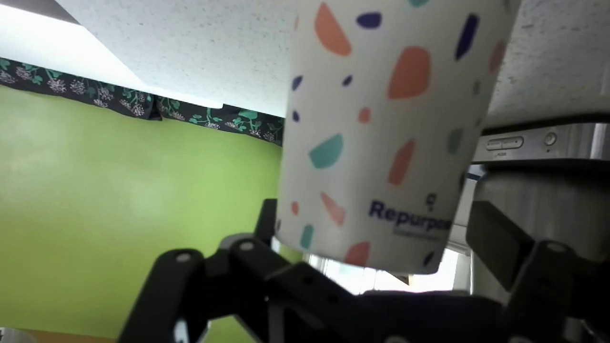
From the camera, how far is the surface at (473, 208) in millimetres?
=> 156
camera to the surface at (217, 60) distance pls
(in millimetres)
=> 306
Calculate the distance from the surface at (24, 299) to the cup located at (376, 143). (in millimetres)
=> 2622
